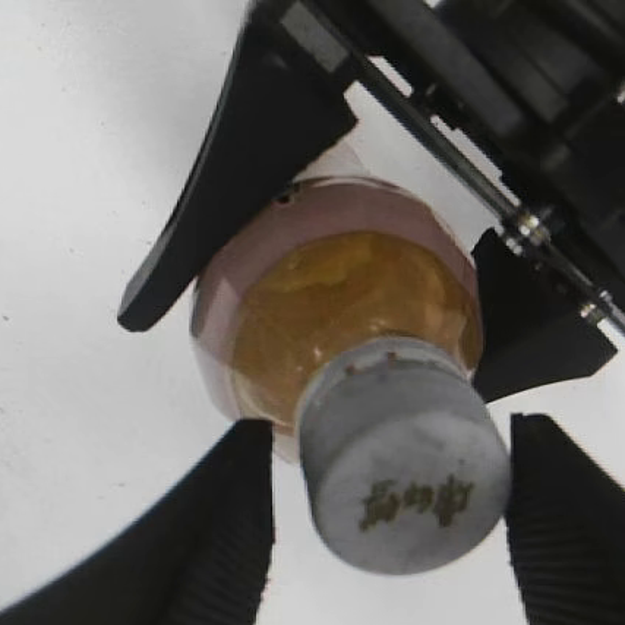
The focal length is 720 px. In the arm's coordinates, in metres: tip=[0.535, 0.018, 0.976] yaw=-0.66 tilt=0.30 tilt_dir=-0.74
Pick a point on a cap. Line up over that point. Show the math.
Cap: pixel (395, 476)
Spot straight below the gripper: (396, 475)
Offset right in the picture ~ -0.006 m
Offset up in the picture ~ 0.012 m
Picture right, in the arm's axes = (cos(yaw), sin(yaw)) = (cos(-0.66), sin(-0.66)) = (0.790, -0.613)
Picture up, in the arm's axes = (-sin(yaw), cos(yaw)) = (0.613, 0.790)
Move = offset right * picture right + offset up * picture up = -0.006 * (0.790, -0.613) + 0.012 * (0.613, 0.790) = (0.003, 0.013) m
Target = tip + move = (0.535, 0.018) + (0.003, 0.013) = (0.538, 0.031) m
Distance to move = sqrt(0.003**2 + 0.013**2) = 0.013 m
Lined up before the move (within 0.02 m)? 0.013 < 0.02, so yes
